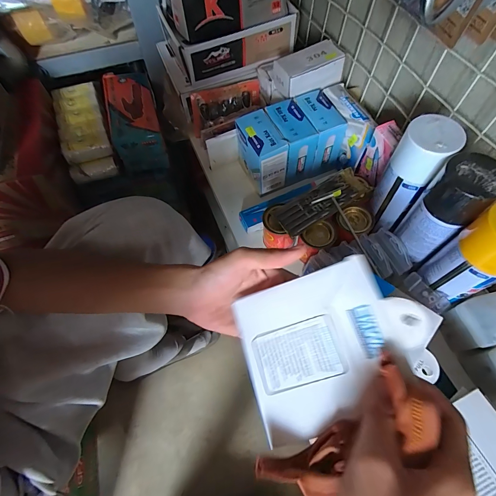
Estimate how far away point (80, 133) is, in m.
0.621
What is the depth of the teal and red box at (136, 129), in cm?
67.9
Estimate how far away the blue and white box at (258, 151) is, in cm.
52.9
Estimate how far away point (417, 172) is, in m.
0.381
